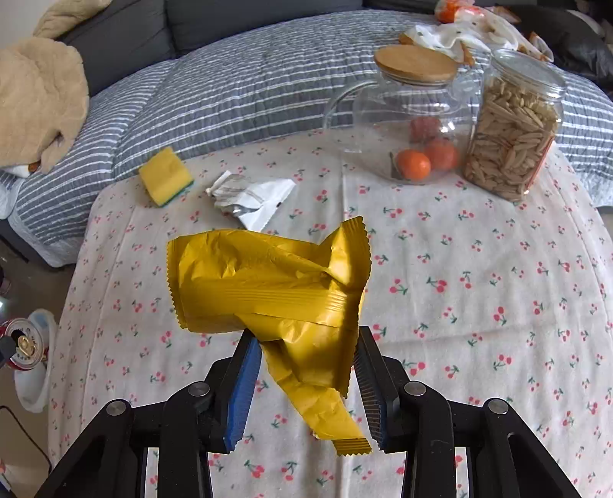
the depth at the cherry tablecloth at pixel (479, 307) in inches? Somewhere near 8.2 inches.
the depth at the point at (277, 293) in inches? Somewhere near 4.4 inches.
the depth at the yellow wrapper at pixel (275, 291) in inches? Somewhere near 4.4 inches.
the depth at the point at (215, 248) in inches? Somewhere near 5.1 inches.
